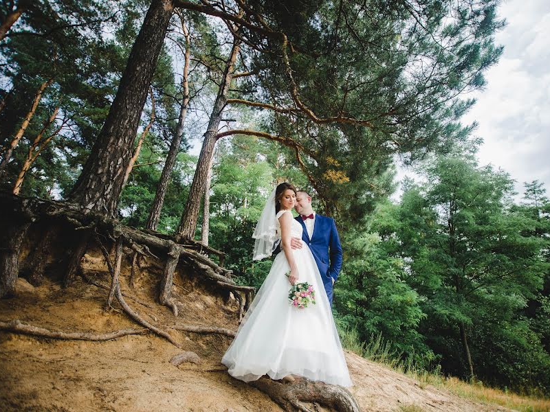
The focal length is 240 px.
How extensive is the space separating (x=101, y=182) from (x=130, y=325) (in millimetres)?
1845

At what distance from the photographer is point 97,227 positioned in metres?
3.06

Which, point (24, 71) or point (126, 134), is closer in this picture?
point (126, 134)

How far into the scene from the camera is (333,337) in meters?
2.33

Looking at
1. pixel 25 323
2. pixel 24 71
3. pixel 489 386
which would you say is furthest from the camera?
pixel 489 386

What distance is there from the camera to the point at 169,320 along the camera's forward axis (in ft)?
10.2

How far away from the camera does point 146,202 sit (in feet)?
51.0

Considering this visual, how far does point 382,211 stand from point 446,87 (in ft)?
30.4

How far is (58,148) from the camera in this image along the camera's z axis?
1340 cm

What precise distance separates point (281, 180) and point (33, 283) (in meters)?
8.41

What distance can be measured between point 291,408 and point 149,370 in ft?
4.28

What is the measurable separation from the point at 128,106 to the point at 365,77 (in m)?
4.21

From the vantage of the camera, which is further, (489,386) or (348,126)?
(489,386)

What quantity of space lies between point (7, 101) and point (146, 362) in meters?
9.01

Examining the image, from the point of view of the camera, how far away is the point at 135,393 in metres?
1.72

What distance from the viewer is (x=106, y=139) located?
3.37 metres

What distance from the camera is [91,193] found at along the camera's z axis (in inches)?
125

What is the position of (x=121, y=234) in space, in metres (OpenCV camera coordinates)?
(-1.99, 0.37, 3.20)

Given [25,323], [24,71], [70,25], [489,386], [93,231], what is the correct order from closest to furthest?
1. [25,323]
2. [93,231]
3. [70,25]
4. [24,71]
5. [489,386]

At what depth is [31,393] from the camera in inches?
56.6

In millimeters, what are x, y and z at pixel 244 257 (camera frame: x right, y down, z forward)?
(-1186, 2084, 9633)

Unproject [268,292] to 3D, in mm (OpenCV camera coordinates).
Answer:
(-58, 885, 2455)

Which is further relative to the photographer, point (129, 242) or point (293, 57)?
point (293, 57)
